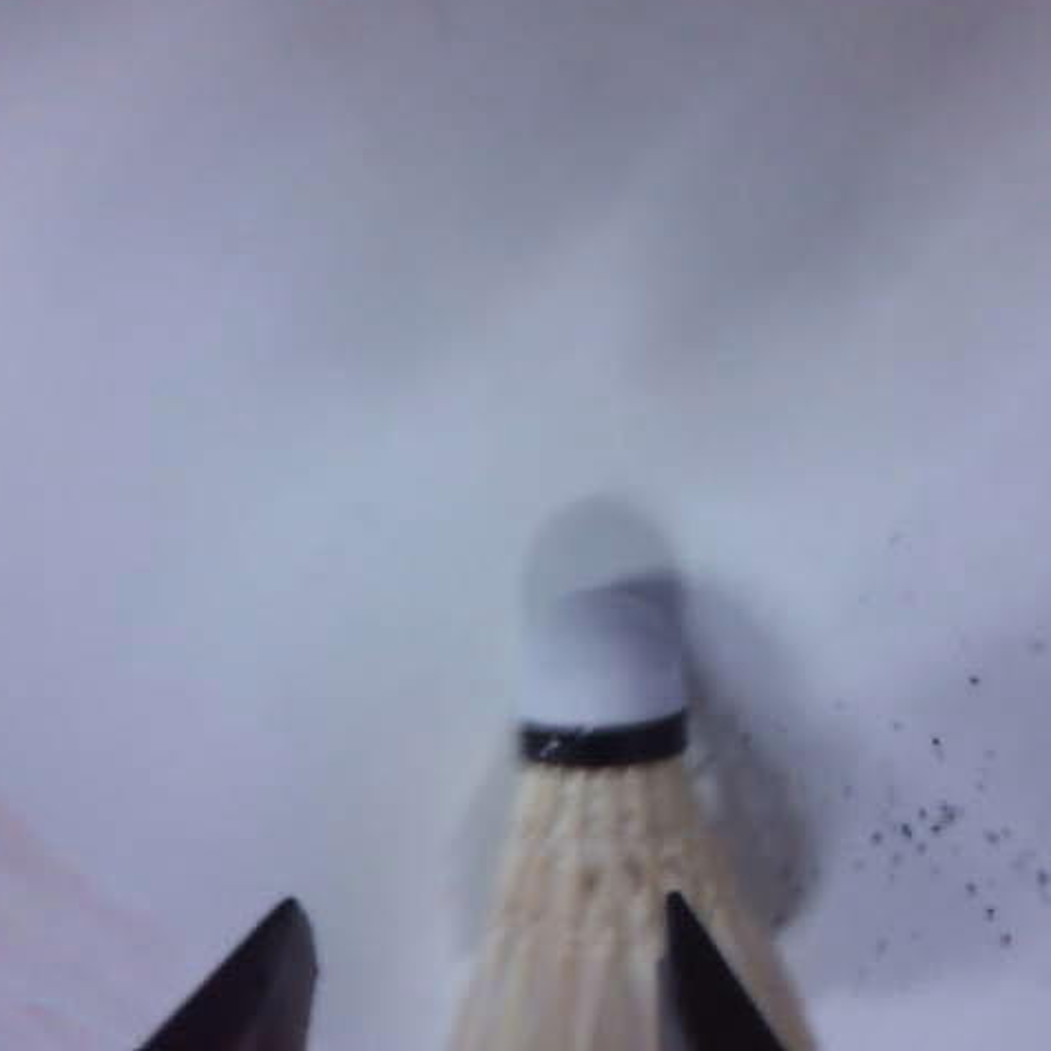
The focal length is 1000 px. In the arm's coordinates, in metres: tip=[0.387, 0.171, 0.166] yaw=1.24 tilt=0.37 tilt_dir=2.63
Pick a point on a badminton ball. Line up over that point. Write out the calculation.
Badminton ball: pixel (587, 673)
Going straight down, the gripper lands at: (512, 644)
Error right in the picture ≈ 0.014 m
Error up in the picture ≈ -0.003 m
Picture right, in the arm's axes = (cos(yaw), sin(yaw)) = (cos(1.24), sin(1.24)) = (0.325, 0.946)
Picture up, in the arm's axes = (-sin(yaw), cos(yaw)) = (-0.946, 0.325)
Move = error right × picture right + error up × picture up = 0.014 × (0.325, 0.946) + (-0.003) × (-0.946, 0.325) = (0.007, 0.012) m
Target = tip + move = (0.387, 0.171) + (0.007, 0.012) = (0.394, 0.183) m
Length of the move = √(0.007² + 0.012²) = 0.014 m
Lined up before the move (within 0.02 m)? 0.014 < 0.02, so yes
